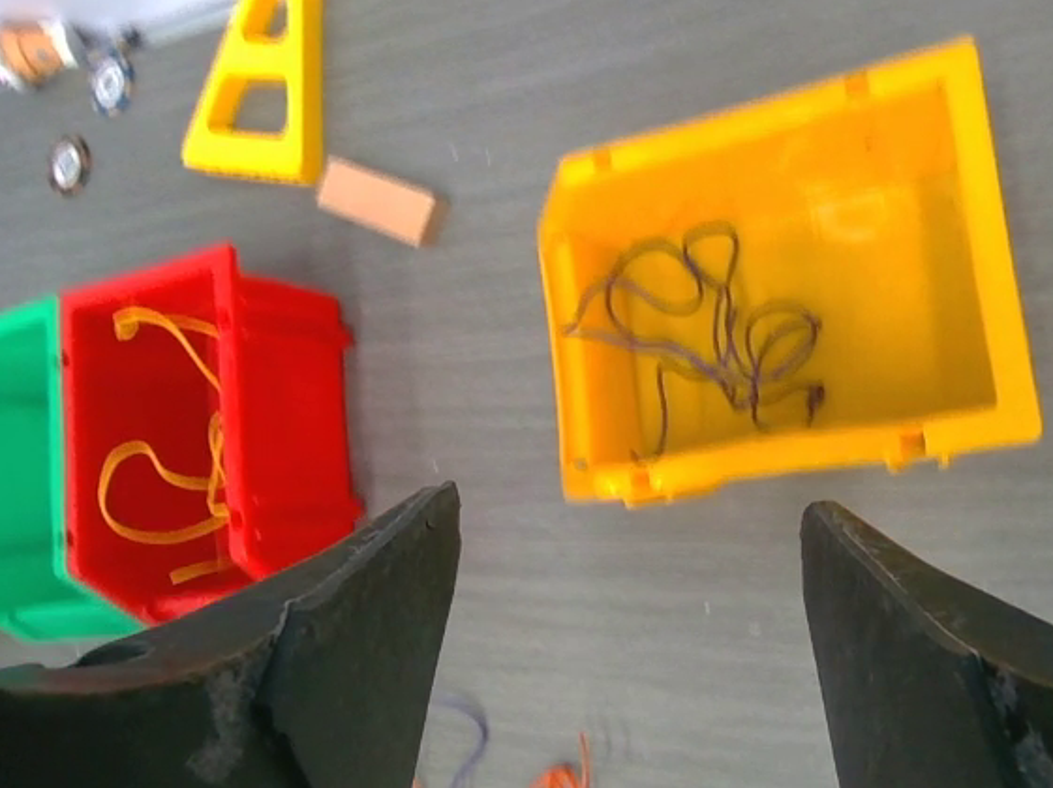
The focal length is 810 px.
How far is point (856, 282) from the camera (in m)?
0.321
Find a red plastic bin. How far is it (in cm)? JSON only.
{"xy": [143, 396], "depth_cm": 42.8}
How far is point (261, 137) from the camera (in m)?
0.460
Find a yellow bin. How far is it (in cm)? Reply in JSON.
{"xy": [779, 265], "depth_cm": 33.4}
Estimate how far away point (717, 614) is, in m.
0.340
